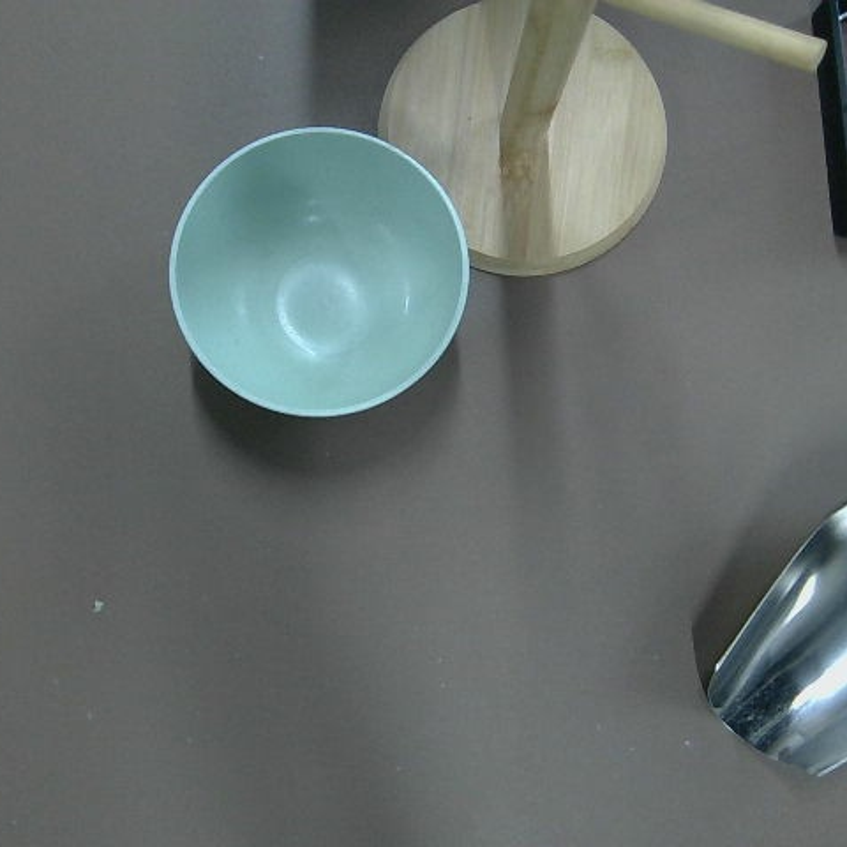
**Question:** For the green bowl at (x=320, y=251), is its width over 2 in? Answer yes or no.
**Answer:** yes

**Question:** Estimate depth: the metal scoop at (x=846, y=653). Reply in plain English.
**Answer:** Looks like 15.2 in.

